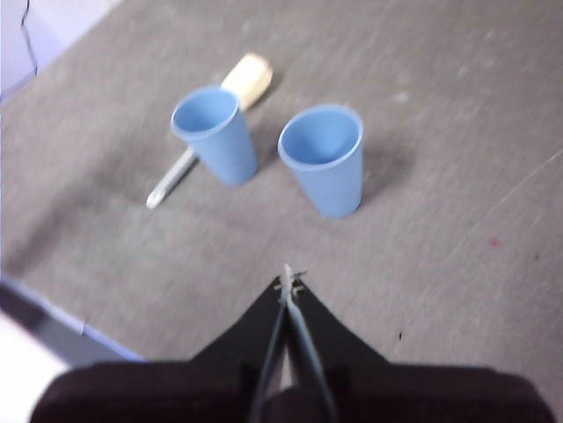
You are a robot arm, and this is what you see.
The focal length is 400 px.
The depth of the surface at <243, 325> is 0.09 m.
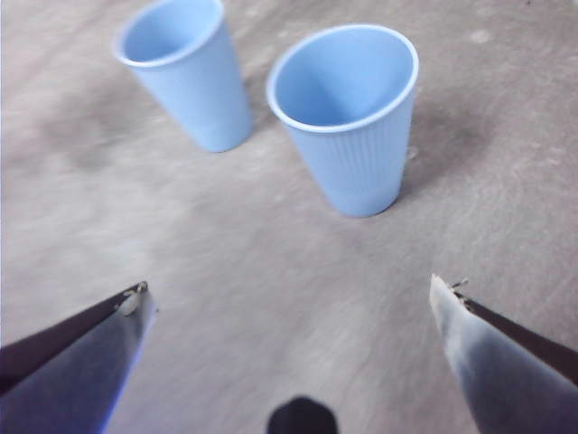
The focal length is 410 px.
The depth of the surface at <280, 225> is 0.31 m.
